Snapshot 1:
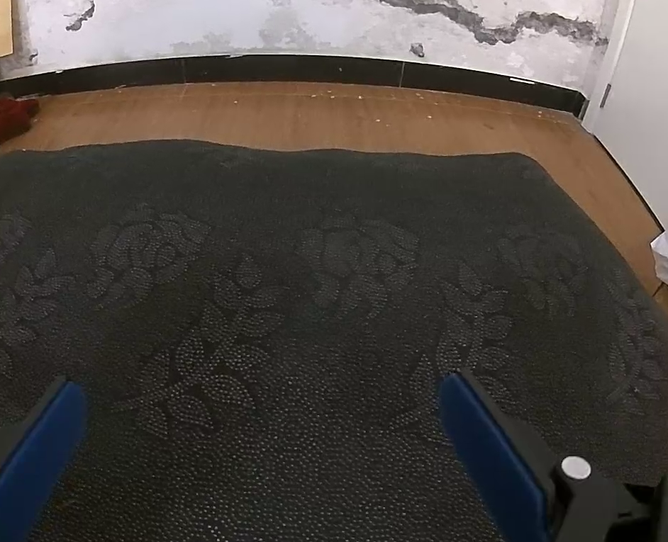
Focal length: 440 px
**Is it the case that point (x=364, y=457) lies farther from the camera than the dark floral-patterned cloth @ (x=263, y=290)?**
No.

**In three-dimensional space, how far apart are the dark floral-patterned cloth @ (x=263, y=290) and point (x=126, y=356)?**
About 0.103 metres.

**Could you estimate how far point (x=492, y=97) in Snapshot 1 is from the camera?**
About 1.551 metres.

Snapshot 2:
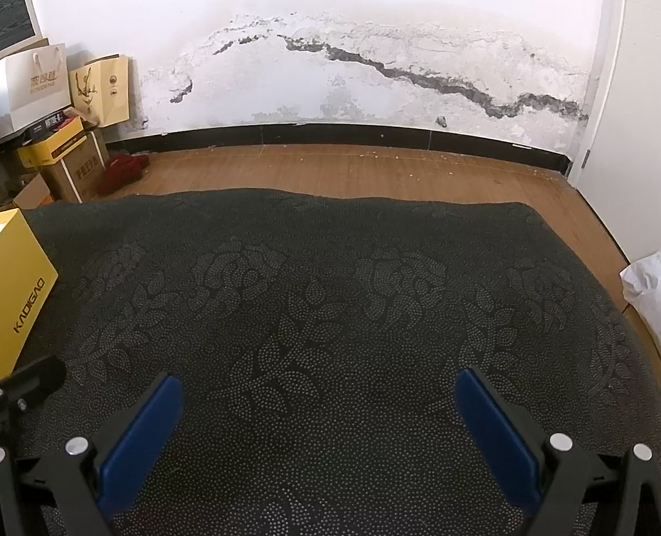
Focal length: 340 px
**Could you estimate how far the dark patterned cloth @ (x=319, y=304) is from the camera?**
About 0.298 metres.

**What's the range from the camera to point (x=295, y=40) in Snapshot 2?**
About 1.179 metres.

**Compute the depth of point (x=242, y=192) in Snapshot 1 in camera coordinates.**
About 0.362 metres.

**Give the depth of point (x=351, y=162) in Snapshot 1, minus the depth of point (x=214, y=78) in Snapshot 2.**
-0.887 metres.

